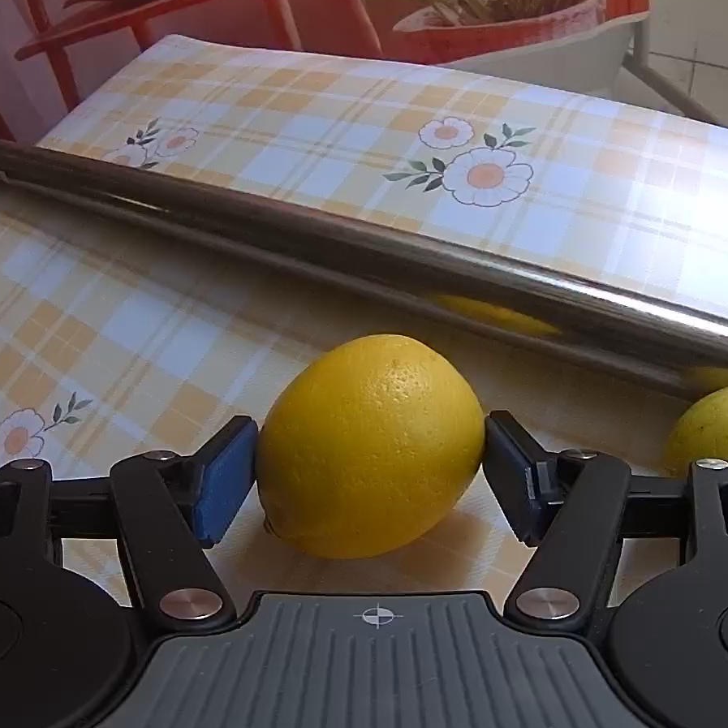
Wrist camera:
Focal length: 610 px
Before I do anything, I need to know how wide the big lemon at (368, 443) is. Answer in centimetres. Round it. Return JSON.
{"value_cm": 5}

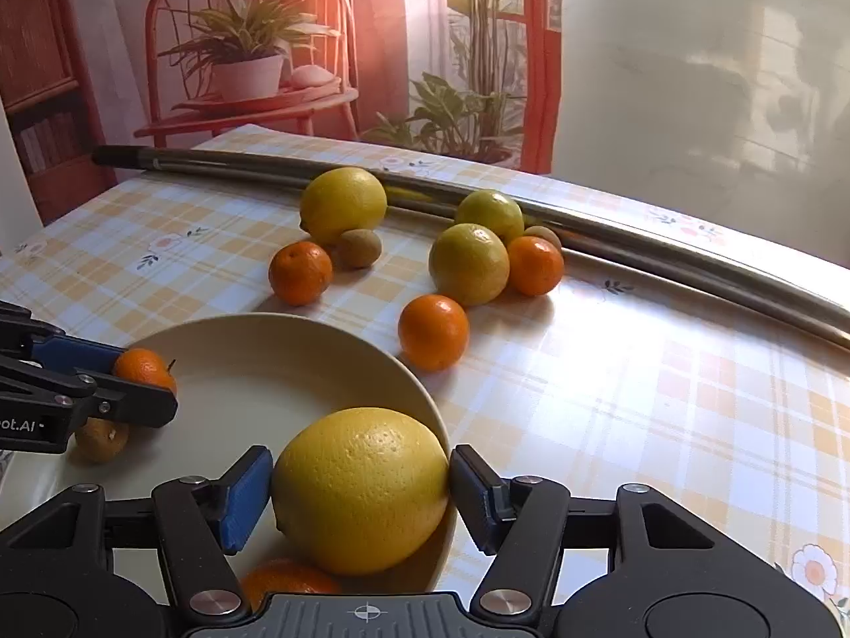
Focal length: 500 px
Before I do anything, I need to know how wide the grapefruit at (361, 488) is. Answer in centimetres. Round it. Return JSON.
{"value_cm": 5}

